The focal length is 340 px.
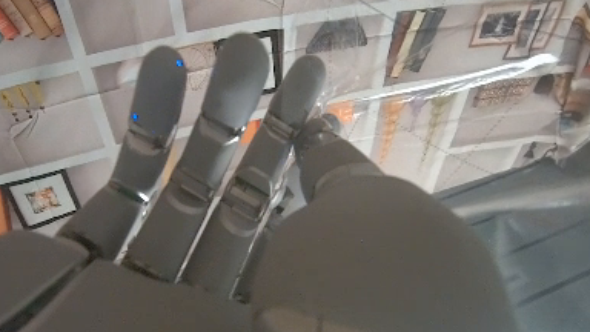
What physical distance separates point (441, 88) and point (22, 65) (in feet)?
2.484

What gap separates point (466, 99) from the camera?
32.50 inches

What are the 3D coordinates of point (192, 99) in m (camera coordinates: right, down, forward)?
(-0.176, -0.104, 0.573)

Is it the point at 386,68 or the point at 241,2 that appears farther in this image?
the point at 386,68

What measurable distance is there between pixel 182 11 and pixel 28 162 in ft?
1.112

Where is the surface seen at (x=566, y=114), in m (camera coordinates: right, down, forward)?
(0.655, -0.108, 0.990)

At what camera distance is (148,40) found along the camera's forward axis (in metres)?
0.504

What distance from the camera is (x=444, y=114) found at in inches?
32.51

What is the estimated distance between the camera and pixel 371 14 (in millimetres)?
635

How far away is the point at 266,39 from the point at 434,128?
0.446 m

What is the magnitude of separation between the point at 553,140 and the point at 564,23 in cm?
31.7

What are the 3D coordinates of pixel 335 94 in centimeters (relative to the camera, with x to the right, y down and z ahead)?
(7.0, -12.1, 68.6)

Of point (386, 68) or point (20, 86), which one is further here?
point (386, 68)

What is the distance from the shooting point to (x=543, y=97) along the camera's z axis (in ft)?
3.022

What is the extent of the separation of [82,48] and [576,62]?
39.94 inches

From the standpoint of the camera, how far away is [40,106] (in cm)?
47.9

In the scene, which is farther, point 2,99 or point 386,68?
point 386,68

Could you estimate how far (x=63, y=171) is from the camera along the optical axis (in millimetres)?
538

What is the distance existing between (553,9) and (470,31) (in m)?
0.182

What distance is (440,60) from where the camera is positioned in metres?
0.743

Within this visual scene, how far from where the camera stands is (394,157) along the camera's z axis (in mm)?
832
